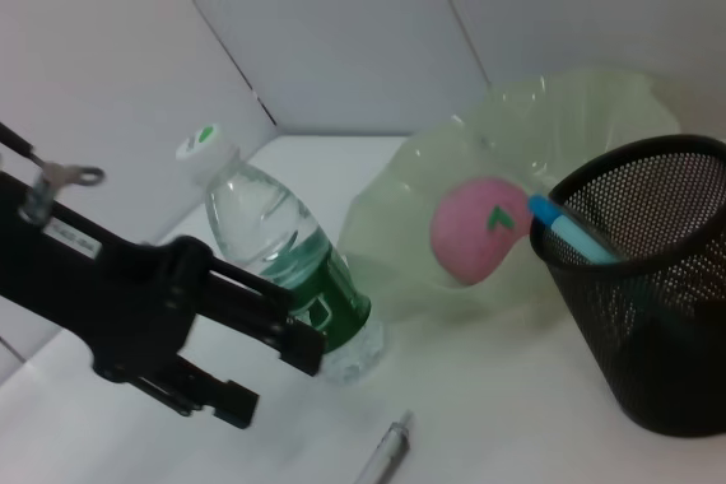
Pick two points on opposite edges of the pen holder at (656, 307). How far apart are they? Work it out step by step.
Physical size ≈ 12.2 cm
Opposite edges: (627, 144), (627, 415)
Apparent size = 415 - 144 = 271 px
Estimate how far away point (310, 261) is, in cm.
45.3
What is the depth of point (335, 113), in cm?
81.1
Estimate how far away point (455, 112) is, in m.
0.653
